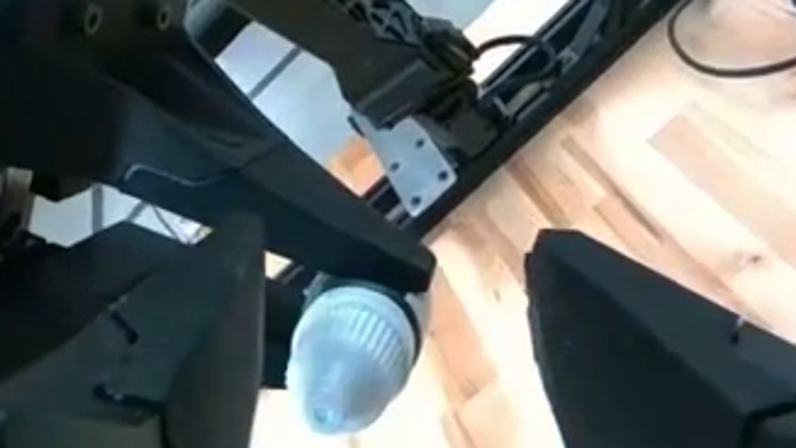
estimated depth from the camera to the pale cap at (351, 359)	10.9 centimetres.
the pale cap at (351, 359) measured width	1.8 centimetres.
